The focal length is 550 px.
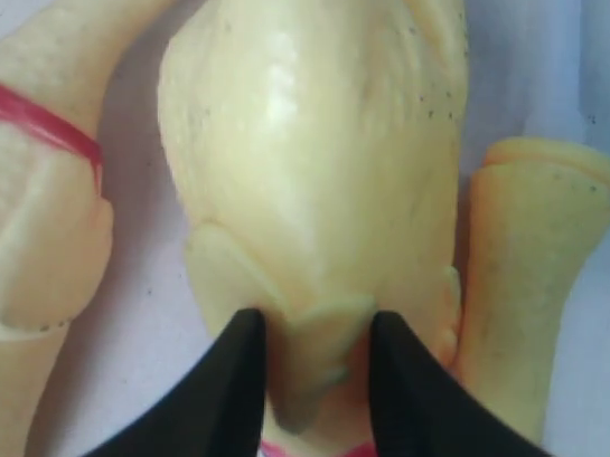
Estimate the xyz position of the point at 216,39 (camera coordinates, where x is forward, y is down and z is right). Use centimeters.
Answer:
(11.2, -3.9, -1.8)

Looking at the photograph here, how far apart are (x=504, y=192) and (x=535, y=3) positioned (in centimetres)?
8.2

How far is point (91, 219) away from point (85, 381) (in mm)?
52

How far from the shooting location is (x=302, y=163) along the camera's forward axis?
0.10m

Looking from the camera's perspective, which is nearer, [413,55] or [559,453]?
[413,55]

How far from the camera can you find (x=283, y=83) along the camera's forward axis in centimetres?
10.4

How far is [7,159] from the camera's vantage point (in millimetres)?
136

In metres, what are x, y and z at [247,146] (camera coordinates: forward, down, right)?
(0.107, -0.016, -0.011)

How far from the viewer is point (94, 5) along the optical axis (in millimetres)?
159

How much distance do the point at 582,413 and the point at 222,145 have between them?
13.0 centimetres

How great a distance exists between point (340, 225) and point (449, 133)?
0.04 meters

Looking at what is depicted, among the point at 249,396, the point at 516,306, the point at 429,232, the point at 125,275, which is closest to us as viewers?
the point at 249,396

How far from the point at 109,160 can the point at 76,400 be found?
75mm

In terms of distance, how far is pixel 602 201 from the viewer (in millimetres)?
147

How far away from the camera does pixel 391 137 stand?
0.360 ft

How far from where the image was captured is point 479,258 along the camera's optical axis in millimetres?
154

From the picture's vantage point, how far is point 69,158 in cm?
14.7

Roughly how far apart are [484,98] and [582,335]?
8.0cm

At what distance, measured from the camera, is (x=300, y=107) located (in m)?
0.10

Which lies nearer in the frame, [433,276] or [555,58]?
[433,276]

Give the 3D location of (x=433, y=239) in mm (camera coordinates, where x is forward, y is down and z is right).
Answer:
(125, 3, 29)

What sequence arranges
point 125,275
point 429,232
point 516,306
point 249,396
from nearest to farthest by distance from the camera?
point 249,396 → point 429,232 → point 516,306 → point 125,275

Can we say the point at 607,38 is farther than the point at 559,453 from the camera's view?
Yes
